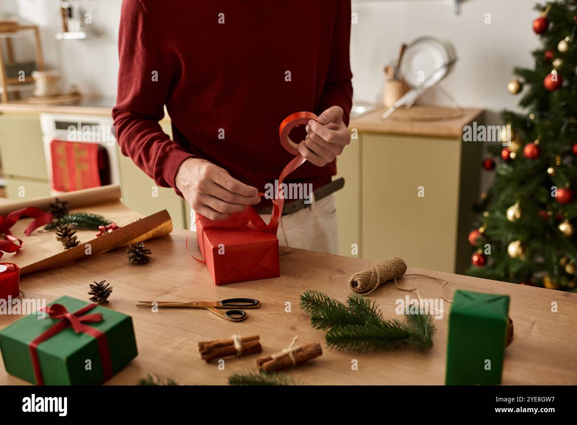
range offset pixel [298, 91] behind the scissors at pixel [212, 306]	1ft
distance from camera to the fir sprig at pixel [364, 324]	4ft
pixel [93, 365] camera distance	4ft
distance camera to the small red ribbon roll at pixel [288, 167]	5ft
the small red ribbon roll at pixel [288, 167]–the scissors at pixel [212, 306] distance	1ft
